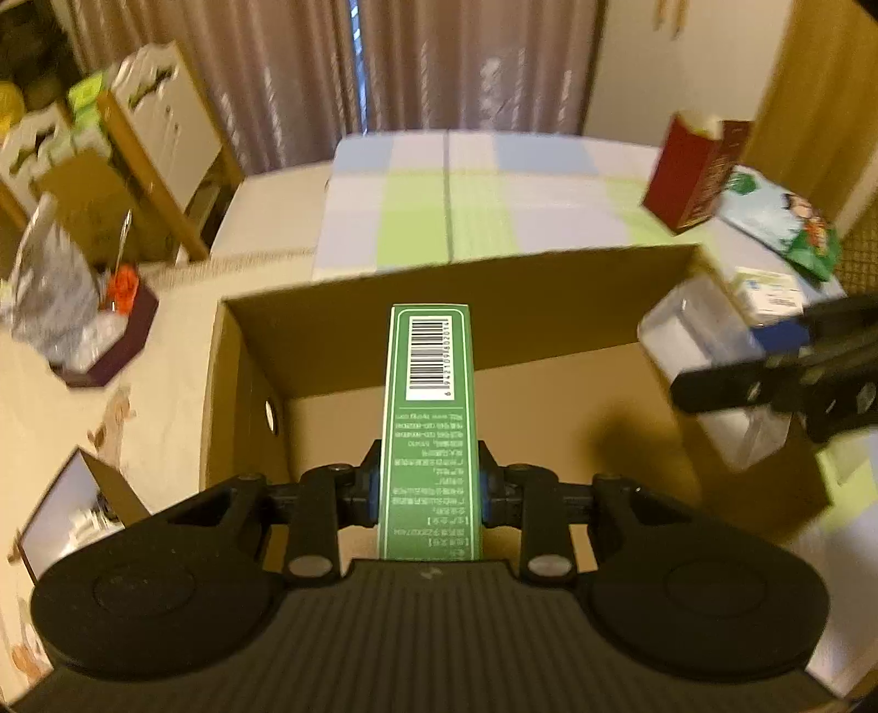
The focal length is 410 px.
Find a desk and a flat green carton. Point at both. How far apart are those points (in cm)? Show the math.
Desk: pixel (472, 203), depth: about 44.9 cm
Flat green carton: pixel (430, 417), depth: about 12.8 cm
Offset in the image plane: about 19.4 cm
Depth offset = 44.9 - 12.8 = 32.1 cm
Distance = sqrt(offset in the image plane^2 + depth offset^2) = sqrt(19.4^2 + 32.1^2) = 37.5 cm
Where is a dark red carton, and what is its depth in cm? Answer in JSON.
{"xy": [691, 176], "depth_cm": 37.0}
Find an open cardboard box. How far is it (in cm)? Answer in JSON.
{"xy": [549, 296], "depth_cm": 26.9}
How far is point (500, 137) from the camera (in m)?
0.54
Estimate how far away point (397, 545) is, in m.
0.10
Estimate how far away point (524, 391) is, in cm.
32.1
